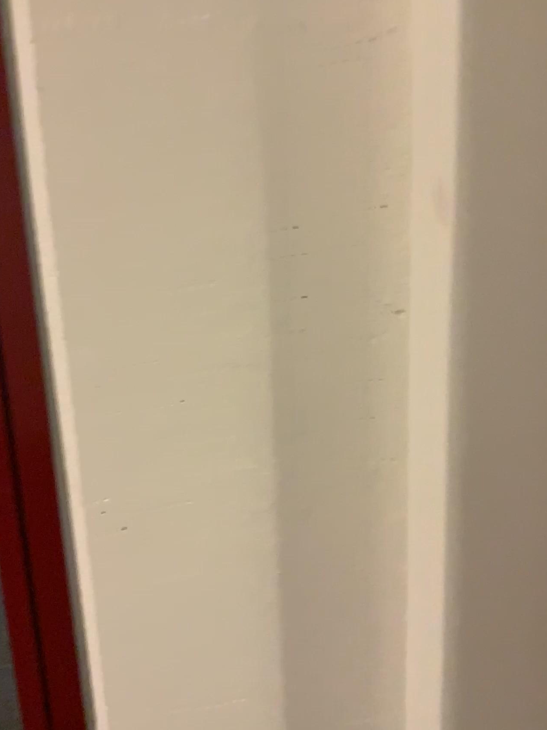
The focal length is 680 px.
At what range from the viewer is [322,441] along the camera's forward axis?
817mm

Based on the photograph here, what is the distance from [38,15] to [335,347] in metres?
0.46

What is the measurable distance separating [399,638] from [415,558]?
0.49 ft

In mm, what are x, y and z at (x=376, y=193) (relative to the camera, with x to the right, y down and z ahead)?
(115, -191, 753)

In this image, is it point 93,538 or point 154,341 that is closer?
point 154,341

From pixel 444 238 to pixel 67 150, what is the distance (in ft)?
1.31

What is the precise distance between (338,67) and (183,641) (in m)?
0.69

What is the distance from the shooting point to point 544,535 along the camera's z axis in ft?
2.57

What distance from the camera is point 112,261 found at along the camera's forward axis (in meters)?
0.72

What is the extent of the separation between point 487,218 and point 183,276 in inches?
12.6

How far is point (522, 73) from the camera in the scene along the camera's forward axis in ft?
2.10

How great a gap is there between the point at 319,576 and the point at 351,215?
45cm

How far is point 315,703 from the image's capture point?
0.92m

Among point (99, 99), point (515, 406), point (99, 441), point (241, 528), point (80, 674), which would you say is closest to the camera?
point (99, 99)

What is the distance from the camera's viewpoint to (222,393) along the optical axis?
783 millimetres

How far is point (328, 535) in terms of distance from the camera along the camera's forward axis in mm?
854

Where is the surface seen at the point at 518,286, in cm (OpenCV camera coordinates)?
(25, -8, 70)

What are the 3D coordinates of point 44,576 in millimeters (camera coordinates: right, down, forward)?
(-483, 447, 1466)

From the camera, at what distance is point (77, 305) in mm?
735

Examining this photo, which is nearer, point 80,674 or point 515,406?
point 515,406

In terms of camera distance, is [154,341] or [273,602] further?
[273,602]

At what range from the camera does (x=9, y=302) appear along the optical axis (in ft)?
4.30

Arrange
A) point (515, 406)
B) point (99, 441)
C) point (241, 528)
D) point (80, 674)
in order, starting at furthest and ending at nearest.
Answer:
point (80, 674), point (241, 528), point (99, 441), point (515, 406)
